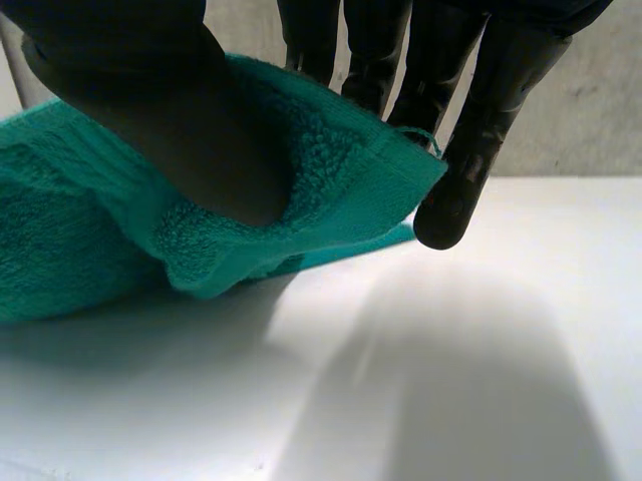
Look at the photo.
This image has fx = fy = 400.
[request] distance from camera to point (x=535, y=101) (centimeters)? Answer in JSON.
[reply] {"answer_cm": 51.8}
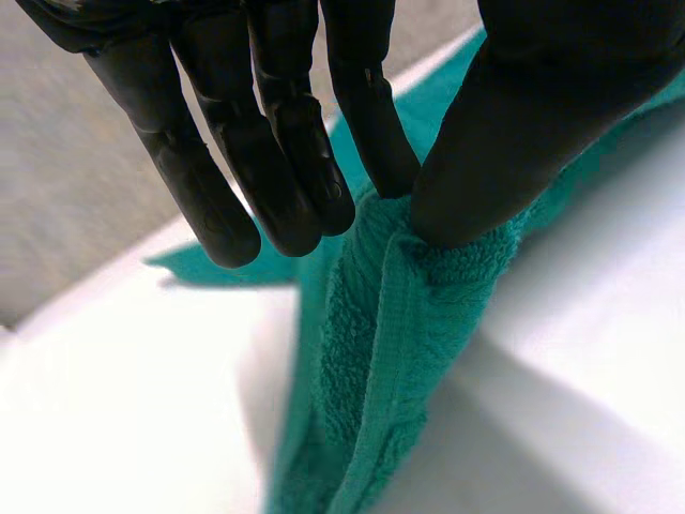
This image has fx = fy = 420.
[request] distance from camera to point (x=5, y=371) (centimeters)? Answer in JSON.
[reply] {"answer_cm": 42.5}
